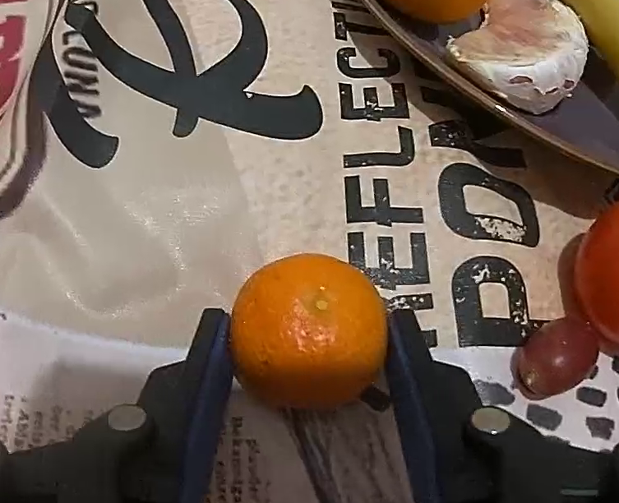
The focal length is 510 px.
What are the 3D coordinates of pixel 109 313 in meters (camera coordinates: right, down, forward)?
(-0.051, 0.017, 0.122)

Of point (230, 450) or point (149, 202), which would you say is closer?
point (230, 450)

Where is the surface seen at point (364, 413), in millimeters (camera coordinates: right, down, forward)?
(14, 41, 123)

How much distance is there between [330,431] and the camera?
0.395ft

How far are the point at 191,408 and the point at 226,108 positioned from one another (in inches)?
3.91

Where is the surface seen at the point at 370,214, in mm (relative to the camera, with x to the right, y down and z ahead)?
(18, -11, 146)

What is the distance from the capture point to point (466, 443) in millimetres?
78

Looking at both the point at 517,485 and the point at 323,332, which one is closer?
the point at 517,485

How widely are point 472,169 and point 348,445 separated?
9.4cm

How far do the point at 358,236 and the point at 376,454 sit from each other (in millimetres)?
61

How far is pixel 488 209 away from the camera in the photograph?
0.152 m

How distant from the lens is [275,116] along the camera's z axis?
0.509 ft

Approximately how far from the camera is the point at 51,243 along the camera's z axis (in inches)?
4.87

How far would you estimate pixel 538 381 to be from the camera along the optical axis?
0.122 m

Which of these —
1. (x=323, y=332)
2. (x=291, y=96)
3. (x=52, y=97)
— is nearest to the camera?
(x=323, y=332)

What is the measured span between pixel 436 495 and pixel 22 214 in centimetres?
12.1

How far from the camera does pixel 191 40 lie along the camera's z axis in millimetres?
162

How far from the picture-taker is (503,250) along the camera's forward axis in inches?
5.78

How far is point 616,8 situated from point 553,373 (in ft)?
0.488

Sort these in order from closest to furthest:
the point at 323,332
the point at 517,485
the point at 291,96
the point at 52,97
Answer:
1. the point at 517,485
2. the point at 323,332
3. the point at 52,97
4. the point at 291,96

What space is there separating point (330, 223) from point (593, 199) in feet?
0.338

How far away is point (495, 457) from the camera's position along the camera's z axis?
0.073 m
